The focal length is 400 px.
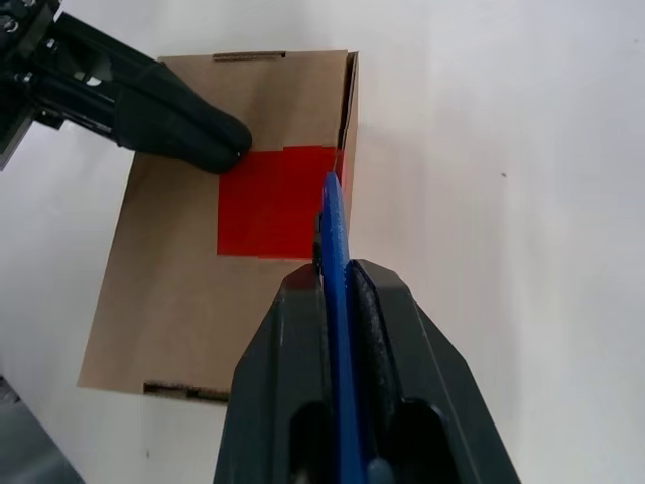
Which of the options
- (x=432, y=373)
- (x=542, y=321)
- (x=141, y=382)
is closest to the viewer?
(x=432, y=373)

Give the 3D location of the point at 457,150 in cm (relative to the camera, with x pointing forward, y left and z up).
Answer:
(21.4, -7.6, 4.6)

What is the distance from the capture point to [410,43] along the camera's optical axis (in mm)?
240

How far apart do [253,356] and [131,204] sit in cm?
11.5

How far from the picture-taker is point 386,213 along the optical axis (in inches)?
8.24

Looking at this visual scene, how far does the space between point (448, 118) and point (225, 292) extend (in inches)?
6.21

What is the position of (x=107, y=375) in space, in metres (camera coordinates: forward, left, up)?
(0.136, 0.072, -0.048)

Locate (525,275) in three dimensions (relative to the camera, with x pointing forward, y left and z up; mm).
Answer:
(189, -100, -19)

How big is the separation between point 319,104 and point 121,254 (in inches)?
3.74

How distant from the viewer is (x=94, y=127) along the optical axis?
5.55 inches

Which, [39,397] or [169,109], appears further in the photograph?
[39,397]

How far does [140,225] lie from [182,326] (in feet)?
0.142

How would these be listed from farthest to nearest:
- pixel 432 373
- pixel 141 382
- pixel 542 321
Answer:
pixel 542 321 > pixel 141 382 > pixel 432 373

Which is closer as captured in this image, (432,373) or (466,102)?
(432,373)

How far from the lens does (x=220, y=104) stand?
0.535 feet

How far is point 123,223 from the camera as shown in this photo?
0.154m

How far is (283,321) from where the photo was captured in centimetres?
6.7

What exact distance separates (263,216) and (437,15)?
0.610ft

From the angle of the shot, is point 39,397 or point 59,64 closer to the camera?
point 59,64

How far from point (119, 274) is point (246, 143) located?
0.068m

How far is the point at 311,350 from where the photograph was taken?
0.203 feet

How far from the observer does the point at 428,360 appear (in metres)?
0.062

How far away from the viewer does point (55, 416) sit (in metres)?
0.211
